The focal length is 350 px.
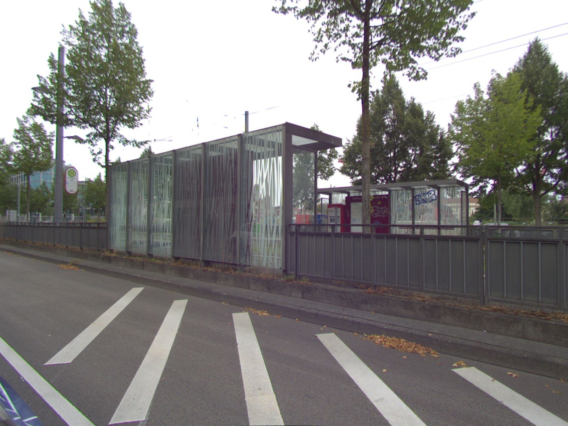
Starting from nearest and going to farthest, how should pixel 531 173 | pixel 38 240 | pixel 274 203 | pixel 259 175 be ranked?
pixel 274 203, pixel 259 175, pixel 38 240, pixel 531 173

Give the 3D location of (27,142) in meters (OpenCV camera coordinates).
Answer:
(-12.73, -3.40, 17.54)

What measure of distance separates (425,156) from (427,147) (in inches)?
29.3

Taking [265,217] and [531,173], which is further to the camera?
[531,173]

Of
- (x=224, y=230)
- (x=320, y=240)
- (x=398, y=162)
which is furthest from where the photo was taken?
(x=398, y=162)

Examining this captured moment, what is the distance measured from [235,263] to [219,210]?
120 centimetres

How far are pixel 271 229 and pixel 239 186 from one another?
4.08 ft

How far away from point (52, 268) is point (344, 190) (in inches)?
489

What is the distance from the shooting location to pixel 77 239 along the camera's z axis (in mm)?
12613

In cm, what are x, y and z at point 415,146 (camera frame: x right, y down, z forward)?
(1007, -490, 2705)

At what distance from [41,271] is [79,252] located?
1.89 m

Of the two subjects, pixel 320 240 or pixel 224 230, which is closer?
pixel 320 240

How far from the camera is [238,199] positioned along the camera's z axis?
7.29 m

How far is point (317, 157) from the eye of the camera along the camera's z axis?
6914 mm

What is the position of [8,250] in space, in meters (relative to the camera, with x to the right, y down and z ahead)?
(-12.75, 1.67, 16.34)

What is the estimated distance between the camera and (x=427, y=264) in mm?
4598

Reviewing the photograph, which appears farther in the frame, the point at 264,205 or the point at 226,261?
the point at 226,261

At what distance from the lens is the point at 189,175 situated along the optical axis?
8283 mm

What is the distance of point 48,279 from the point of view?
8765 millimetres

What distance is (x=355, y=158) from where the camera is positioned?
30341 mm

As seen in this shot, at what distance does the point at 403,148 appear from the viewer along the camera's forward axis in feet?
91.5

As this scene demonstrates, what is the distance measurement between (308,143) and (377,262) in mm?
3764

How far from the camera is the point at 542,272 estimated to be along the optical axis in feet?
12.5
